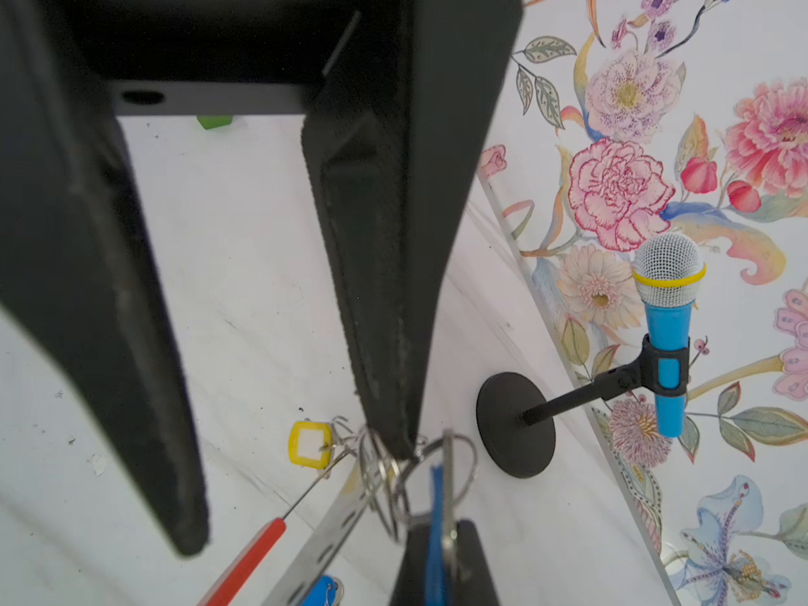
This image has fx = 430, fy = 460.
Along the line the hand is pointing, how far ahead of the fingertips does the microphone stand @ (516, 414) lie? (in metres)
~0.331 metres

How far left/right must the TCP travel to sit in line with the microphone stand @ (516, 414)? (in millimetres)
right 96 millimetres

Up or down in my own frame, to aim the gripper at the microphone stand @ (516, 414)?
down

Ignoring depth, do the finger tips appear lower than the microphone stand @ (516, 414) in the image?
yes

